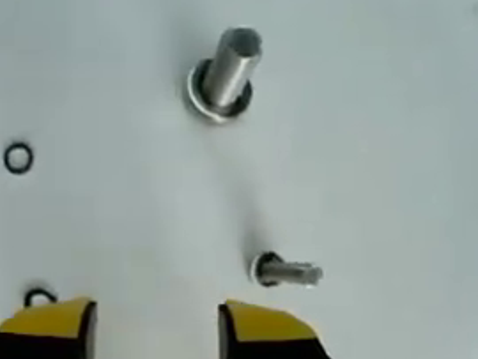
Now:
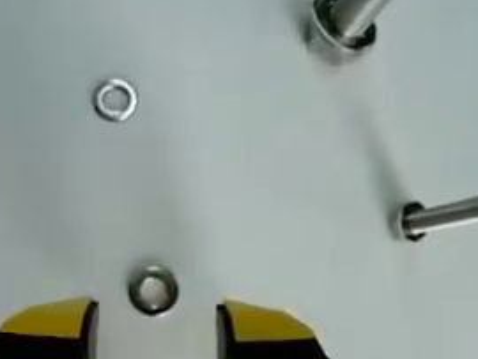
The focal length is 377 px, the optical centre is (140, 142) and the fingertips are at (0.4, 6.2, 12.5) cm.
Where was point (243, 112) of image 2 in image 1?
[119, 170]
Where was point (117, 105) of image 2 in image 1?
[22, 162]
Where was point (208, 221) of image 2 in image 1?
[86, 256]
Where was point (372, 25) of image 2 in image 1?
[244, 92]
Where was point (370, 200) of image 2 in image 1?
[230, 249]
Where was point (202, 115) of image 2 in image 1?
[85, 172]
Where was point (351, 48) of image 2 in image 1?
[224, 116]
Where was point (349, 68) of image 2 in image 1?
[223, 130]
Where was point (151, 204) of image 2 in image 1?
[43, 240]
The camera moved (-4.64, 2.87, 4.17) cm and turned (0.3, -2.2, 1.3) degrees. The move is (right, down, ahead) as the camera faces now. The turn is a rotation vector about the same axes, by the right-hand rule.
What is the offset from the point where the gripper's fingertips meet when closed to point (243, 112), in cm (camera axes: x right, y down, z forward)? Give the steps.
Match in image 1: (119, 170)
Lens distortion: small
Corrected for the turn = (119, 170) rotated by (-0.3, 2.2, -1.3) degrees = (134, 172)
Parallax in x = 134 - 243 = -109 px
Pixels from centre = 134 - 140 = -6 px
Depth = (focal length * move right - pixels from centre * move ahead) / parallax = (377 * (-4.64) - (-6) * 4.17) / (-109) = (-1749.28 - (-25.02)) / (-109) = -1724.26 / (-109) = 15.8 cm
Right of the camera = (x - centre x) * depth / focal length = (243 - 140) * 15.8 / 377 = 4.3 cm
Down from the camera = (y - centre y) * depth / focal length = (112 - 142) * 15.8 / 377 = -1.3 cm
From the fingertips = (right, down, depth) - fingertips = (4.3, -1.3, 15.8) - (0.4, 6.2, 12.5) = (3.9, -7.5, 3.3) cm
Between the fingers? no
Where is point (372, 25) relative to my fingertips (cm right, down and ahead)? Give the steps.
Match in image 1: (244, 92)
Lens distortion: too large to triangulate
Depth by eye ~ 14.8 cm
Right of the camera ~ 11.0 cm
Down from the camera ~ -5.5 cm
From the fingertips = (right, down, depth) - fingertips = (11.0, -5.5, 14.8) - (0.4, 6.2, 12.5) = (10.6, -11.7, 2.3) cm
Between the fingers? no
